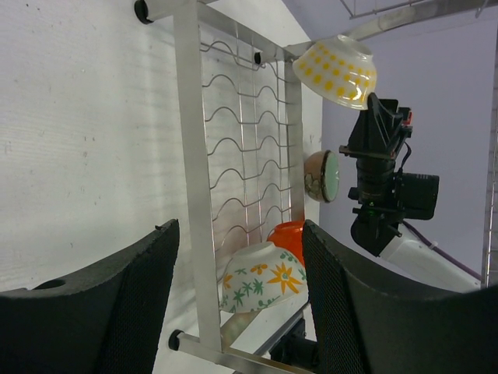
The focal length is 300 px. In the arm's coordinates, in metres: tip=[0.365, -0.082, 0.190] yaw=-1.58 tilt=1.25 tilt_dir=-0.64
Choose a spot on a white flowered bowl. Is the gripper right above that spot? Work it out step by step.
White flowered bowl: pixel (263, 276)
Where the gripper would land: (42, 223)
Error right in the image ≈ 0.146 m
Error up in the image ≈ -0.057 m
Image right, in the arm's axes = (cos(yaw), sin(yaw)) = (cos(-1.58), sin(-1.58)) = (-0.009, -1.000)
Image up, in the arm's axes = (-sin(yaw), cos(yaw)) = (1.000, -0.009)
Move = error right × image right + error up × image up = 0.146 × (-0.009, -1.000) + (-0.057) × (1.000, -0.009) = (-0.058, -0.145) m
Goal = tip + move = (0.365, -0.082) + (-0.058, -0.145) = (0.307, -0.227) m
Distance to move = √((-0.058)² + (-0.145)²) = 0.156 m
Lined up (within 0.02 m)? 0.156 ≥ 0.02, so no
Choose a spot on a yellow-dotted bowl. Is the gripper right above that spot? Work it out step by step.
Yellow-dotted bowl: pixel (336, 68)
Where the gripper would land: (42, 223)
Error right in the image ≈ 0.235 m
Error up in the image ≈ 0.177 m
Image right, in the arm's axes = (cos(yaw), sin(yaw)) = (cos(-1.58), sin(-1.58)) = (-0.009, -1.000)
Image up, in the arm's axes = (-sin(yaw), cos(yaw)) = (1.000, -0.009)
Move = error right × image right + error up × image up = 0.235 × (-0.009, -1.000) + 0.177 × (1.000, -0.009) = (0.175, -0.237) m
Goal = tip + move = (0.365, -0.082) + (0.175, -0.237) = (0.540, -0.319) m
Distance to move = √(0.175² + (-0.237)²) = 0.295 m
Lined up (within 0.02 m)? 0.295 ≥ 0.02, so no
